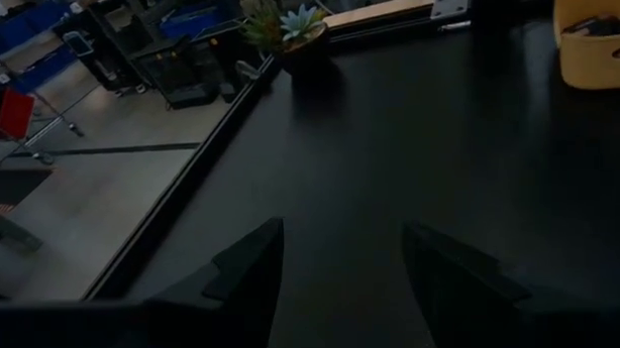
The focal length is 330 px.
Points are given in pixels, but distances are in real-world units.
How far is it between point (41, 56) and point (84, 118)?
82.3cm

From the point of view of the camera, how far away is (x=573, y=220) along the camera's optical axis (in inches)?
9.21

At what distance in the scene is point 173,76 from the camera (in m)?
2.65

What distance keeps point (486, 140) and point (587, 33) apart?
176mm

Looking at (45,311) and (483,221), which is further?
(483,221)

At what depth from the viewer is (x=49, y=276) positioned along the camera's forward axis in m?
1.82

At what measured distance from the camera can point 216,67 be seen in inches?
96.48

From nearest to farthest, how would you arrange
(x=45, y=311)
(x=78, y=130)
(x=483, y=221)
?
(x=45, y=311)
(x=483, y=221)
(x=78, y=130)

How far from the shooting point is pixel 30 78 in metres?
3.42

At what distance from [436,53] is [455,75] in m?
0.07

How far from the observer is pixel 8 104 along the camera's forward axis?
2.79 meters

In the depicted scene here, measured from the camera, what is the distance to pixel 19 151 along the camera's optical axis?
350.3cm

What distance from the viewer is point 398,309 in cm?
23.6

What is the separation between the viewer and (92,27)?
3093mm

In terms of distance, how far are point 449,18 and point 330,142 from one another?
275 millimetres

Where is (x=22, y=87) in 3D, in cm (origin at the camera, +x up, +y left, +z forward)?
(81.1, 268.2, 303.9)

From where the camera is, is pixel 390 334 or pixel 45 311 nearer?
pixel 45 311

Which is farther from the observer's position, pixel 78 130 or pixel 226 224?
pixel 78 130

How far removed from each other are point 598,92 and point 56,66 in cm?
469.9

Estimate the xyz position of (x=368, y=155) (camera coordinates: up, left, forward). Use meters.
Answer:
(0.020, -0.064, 0.360)

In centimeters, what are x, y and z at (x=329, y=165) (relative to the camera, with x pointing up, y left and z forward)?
(0.9, -2.2, 37.1)

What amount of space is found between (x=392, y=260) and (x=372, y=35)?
40.9 cm

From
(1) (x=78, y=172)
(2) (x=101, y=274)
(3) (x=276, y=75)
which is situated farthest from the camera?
(1) (x=78, y=172)
